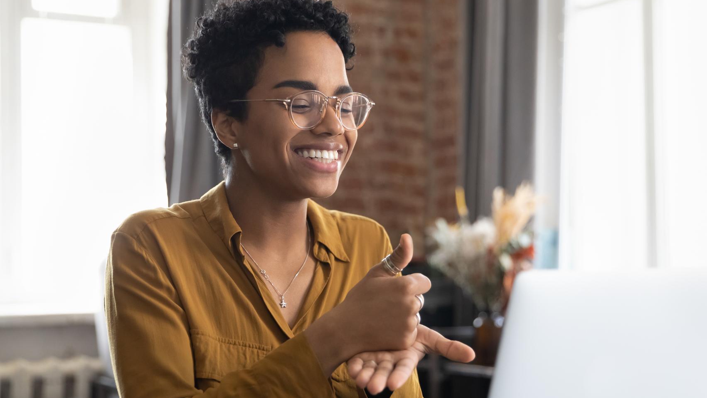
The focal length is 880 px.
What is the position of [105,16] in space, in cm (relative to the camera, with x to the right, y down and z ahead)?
(-122, -90, 441)

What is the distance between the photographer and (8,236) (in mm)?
4193

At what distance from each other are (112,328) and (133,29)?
336 centimetres

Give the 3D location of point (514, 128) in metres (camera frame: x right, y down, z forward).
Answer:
(0.77, -0.34, 4.22)

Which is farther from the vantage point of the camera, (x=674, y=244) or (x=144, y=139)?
(x=144, y=139)

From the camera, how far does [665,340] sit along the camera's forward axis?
2.93 ft

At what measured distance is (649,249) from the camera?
3.70 meters

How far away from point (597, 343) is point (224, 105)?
901mm

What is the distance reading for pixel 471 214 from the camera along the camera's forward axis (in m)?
4.46

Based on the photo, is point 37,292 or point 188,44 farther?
point 37,292

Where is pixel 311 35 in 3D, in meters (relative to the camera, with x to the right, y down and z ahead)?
(-0.07, -0.28, 1.54)

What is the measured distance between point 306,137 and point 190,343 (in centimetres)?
39

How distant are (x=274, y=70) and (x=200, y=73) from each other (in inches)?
7.7

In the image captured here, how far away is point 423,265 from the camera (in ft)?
14.5

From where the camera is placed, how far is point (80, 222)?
4286 mm

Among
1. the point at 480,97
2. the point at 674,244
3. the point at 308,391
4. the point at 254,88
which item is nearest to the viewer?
the point at 308,391

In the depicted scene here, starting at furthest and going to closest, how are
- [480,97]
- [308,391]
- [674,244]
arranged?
[480,97]
[674,244]
[308,391]

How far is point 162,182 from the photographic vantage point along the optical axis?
443 cm

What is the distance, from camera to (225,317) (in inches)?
55.0

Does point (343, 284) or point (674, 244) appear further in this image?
point (674, 244)

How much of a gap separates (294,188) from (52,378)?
2937 millimetres

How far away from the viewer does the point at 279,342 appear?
142 cm

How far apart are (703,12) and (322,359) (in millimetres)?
2974
